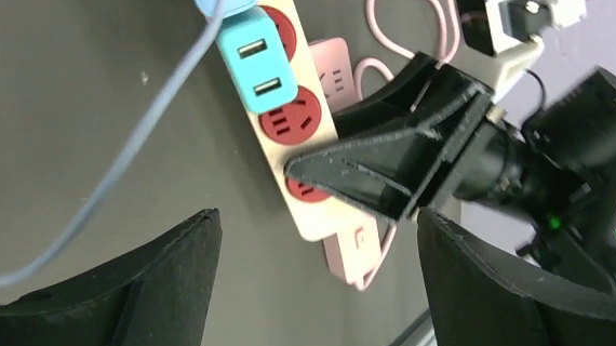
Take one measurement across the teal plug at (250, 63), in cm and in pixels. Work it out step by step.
Real size ≈ 2.5 cm
Opposite edges: (229, 72), (284, 50)
Size in the image = √((284 - 229)² + (72 - 50)²) = 59 px
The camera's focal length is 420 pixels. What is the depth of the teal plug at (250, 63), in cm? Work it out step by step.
Distance = focal length · real size / size in the image = 420 · 2.5 / 59 = 17.8 cm
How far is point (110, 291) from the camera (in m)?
0.078
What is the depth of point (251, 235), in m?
0.299
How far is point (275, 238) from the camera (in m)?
0.318
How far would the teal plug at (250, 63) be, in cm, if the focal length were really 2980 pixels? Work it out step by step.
Distance = focal length · real size / size in the image = 2980 · 2.5 / 59 = 126.3 cm
